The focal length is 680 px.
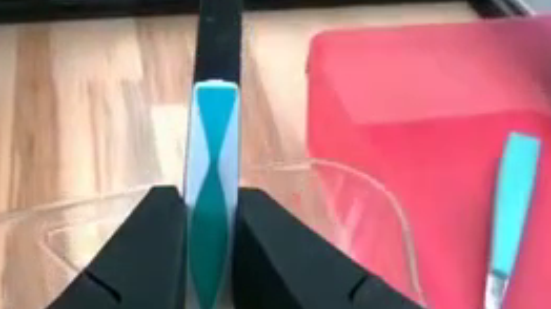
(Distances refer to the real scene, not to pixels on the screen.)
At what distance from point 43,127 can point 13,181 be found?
0.160 feet

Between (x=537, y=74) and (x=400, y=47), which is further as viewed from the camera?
(x=537, y=74)

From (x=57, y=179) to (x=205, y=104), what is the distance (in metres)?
0.30

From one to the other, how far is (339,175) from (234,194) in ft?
0.99

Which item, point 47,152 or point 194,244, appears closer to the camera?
point 194,244

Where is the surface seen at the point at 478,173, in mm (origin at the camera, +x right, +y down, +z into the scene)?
(116, 10, 433)

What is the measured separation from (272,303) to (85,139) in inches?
13.44

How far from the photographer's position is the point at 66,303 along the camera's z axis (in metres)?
0.07

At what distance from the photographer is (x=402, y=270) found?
353mm

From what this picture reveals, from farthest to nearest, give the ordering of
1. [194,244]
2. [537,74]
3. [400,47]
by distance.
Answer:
[537,74] > [400,47] > [194,244]

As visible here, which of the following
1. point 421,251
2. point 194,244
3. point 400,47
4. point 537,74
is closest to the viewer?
point 194,244

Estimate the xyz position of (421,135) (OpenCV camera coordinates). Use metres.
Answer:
(0.088, -0.013, 0.450)

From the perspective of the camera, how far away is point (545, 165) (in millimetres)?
445

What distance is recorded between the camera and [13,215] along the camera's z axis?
354 millimetres

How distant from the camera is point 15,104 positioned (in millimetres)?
418

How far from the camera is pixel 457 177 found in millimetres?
429

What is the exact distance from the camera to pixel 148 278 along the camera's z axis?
2.92 inches

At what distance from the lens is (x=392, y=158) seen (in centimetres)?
43.1

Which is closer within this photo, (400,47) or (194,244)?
(194,244)

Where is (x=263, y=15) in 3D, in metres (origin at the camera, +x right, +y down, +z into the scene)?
(-0.010, -0.107, 0.528)

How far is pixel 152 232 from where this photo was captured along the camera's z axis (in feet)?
0.28

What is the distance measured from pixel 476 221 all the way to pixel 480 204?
0.047 feet

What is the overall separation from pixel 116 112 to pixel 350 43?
0.15 meters
